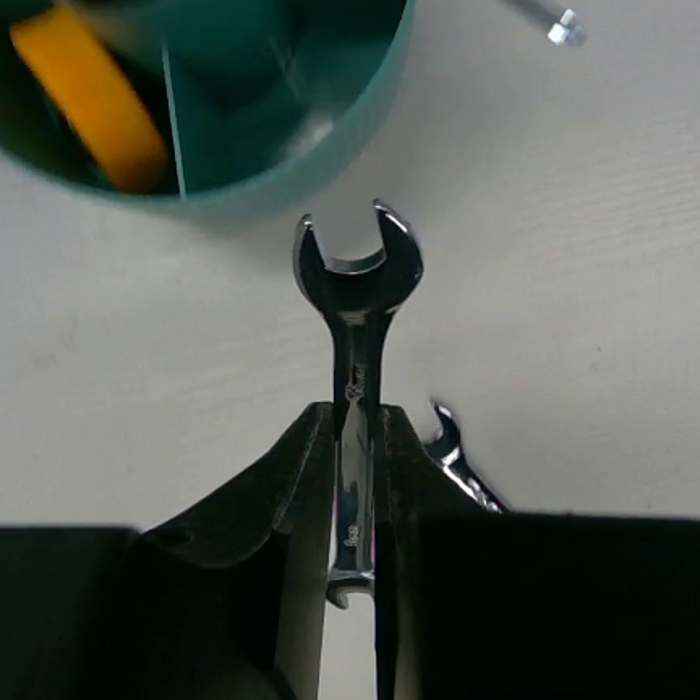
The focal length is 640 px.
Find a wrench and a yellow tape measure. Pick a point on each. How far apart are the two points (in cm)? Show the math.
Wrench: at (358, 295), depth ≈ 13.5 cm
Yellow tape measure: at (75, 68), depth ≈ 18.0 cm
Difference across the image ≈ 10.7 cm
Depth difference = 18.0 - 13.5 = 4.5 cm
Straight-line distance = sqrt(difference across the image^2 + depth difference^2) = sqrt(10.7^2 + 4.5^2) = 11.6 cm
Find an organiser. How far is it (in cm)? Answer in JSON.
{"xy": [261, 60], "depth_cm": 21.1}
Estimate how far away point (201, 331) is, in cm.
27.3
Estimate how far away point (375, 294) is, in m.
0.135
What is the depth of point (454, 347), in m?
0.273
